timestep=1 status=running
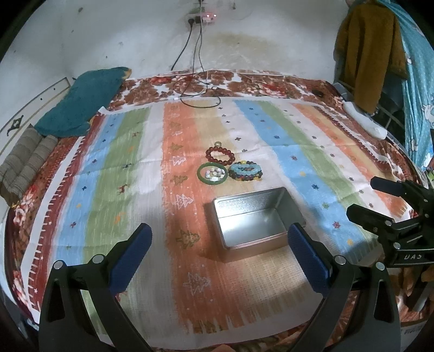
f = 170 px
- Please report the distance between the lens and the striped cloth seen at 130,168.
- 393 millimeters.
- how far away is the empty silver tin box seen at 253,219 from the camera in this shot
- 315 millimeters.
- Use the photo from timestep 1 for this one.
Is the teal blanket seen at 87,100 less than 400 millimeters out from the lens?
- No.
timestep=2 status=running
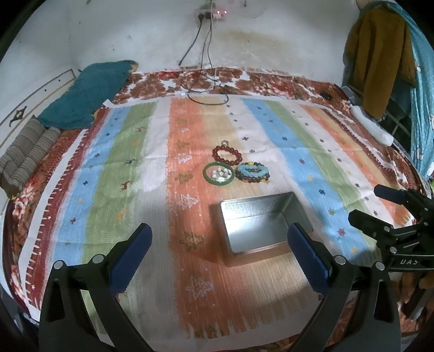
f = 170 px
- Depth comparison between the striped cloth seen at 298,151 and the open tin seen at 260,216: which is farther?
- The striped cloth.
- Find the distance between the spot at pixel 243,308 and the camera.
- 194 millimeters.
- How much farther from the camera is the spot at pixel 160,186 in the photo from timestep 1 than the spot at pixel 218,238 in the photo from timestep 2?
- 77 millimeters.
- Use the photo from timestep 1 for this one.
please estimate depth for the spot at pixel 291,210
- 283 millimeters.
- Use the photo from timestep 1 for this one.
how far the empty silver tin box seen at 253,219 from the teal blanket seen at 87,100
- 876 millimeters.
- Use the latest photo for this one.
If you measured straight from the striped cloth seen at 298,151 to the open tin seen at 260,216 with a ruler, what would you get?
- 284 millimeters.
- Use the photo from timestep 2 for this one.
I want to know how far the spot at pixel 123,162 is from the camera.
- 385 millimeters.
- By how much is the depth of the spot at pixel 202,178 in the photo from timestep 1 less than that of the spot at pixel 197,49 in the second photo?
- 408 millimeters.
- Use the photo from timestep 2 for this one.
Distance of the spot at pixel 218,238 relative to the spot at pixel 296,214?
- 145 millimeters.
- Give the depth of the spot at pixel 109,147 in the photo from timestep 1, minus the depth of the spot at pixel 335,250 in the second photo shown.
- 195 millimeters.
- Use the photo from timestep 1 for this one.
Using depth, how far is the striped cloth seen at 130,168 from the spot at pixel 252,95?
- 720 millimeters.
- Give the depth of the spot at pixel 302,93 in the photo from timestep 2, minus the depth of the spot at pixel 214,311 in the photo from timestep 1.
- 681 millimeters.
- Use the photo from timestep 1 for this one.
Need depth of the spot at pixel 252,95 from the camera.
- 808 millimeters.
